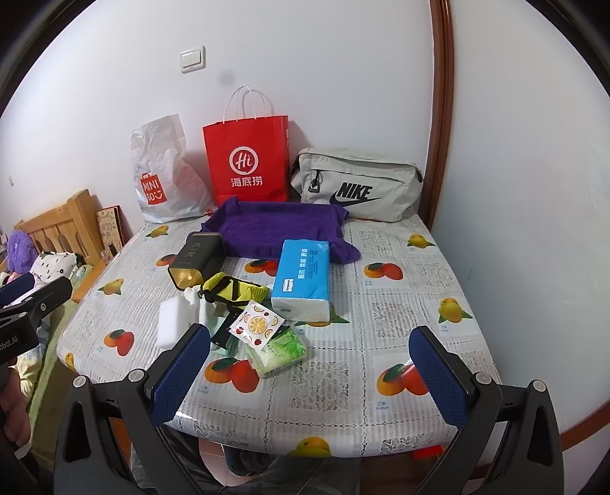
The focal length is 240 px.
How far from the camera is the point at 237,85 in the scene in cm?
55.7

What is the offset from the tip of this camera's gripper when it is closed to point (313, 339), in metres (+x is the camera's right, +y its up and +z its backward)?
(0.004, -0.087, -0.216)

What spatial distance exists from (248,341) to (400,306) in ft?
0.88

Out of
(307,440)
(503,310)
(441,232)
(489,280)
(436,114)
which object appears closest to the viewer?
(307,440)

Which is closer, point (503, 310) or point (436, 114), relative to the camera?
point (503, 310)

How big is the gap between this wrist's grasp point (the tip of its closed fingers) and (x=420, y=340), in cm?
6.0

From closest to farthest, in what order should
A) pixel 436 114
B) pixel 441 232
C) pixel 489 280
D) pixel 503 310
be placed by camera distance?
pixel 503 310 → pixel 489 280 → pixel 436 114 → pixel 441 232

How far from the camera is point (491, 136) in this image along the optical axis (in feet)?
1.32

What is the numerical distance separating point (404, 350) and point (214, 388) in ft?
0.94

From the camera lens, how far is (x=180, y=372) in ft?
0.24

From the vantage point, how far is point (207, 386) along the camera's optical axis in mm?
274

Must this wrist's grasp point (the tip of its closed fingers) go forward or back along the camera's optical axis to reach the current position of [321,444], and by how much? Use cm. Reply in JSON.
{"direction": "forward", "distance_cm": 9.1}

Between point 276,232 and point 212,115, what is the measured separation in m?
0.46

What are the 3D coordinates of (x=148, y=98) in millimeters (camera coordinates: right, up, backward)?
(-569, 566, -531)

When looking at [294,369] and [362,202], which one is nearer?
[294,369]

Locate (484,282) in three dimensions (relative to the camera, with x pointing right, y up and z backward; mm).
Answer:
(466, -63, -498)

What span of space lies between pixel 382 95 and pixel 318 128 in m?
0.24

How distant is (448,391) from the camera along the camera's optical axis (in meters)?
0.07

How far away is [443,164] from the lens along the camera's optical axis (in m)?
0.66

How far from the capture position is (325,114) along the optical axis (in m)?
0.63

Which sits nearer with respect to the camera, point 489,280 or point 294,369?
point 294,369

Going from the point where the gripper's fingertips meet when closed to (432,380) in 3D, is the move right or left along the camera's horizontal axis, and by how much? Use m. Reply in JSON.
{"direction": "right", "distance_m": 0.050}

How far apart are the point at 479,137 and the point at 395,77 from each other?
324mm

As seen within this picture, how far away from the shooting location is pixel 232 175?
631 mm

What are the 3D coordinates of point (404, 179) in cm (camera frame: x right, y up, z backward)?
(26.5, 22.2, -59.3)

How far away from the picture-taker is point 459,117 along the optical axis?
0.51 m

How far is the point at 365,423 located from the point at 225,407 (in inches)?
7.19
